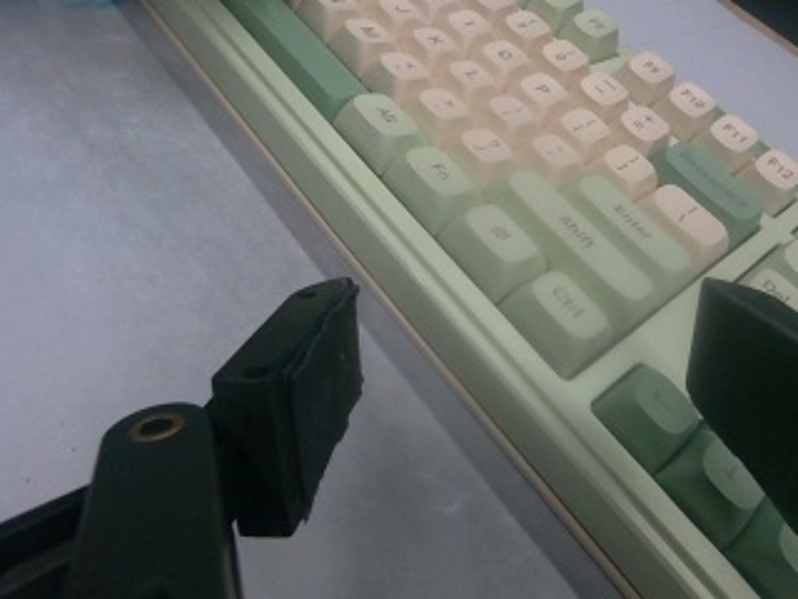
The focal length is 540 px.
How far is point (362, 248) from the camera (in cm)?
13.6
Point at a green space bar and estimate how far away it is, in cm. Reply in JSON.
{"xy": [312, 68], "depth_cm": 14.8}
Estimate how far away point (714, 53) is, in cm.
32.5
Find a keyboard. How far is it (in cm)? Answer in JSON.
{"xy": [532, 180], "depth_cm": 14.2}
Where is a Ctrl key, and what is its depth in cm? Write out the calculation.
Location: (552, 310)
Endpoints: (528, 284), (591, 355)
Size in the image = sqrt((591 - 528)^2 + (355 - 284)^2) = 95 px
True size: about 2.1 cm
Distance = focal length * true size / size in the image = 540 * 2.1 / 95 = 11.9 cm
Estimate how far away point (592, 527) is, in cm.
11.2
